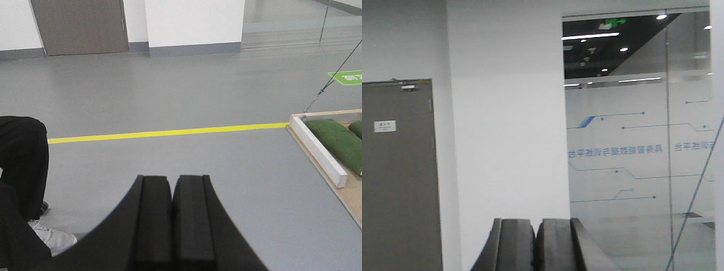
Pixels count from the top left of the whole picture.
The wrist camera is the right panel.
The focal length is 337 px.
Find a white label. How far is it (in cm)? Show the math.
Position in the image: (384, 124)
Edges: (374, 126), (396, 126)
Size in the image = 396 - 374 = 22 px
True size ≈ 22.5 cm
Distance = focal length * true size / size in the image = 337 * 22.5 / 22 = 344.7 cm
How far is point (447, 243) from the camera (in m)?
3.525
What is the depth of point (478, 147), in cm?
325.9
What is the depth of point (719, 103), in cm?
109.1
